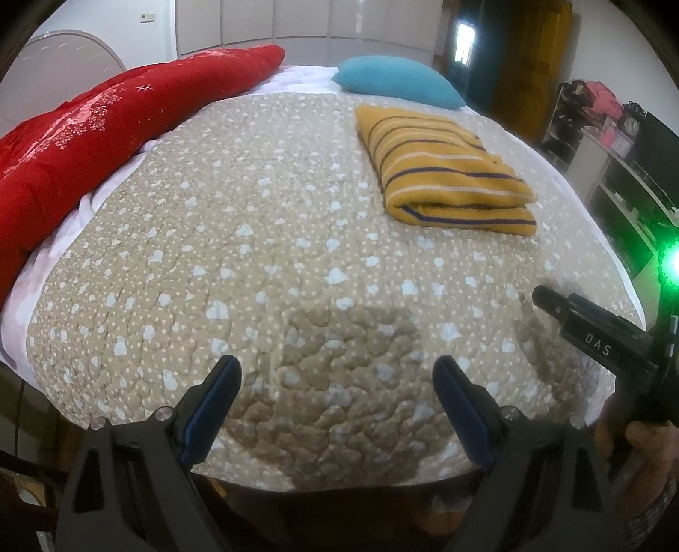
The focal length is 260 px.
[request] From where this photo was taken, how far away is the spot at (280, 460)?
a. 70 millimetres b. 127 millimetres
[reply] b
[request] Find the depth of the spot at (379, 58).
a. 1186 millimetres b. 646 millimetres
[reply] b
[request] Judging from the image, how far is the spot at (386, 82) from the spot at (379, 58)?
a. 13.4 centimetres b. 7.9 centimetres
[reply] a
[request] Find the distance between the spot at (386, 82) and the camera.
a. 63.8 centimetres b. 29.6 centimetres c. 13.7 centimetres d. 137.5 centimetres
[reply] a
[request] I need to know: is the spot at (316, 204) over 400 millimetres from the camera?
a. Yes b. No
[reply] b
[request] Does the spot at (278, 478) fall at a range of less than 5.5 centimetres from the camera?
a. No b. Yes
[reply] a
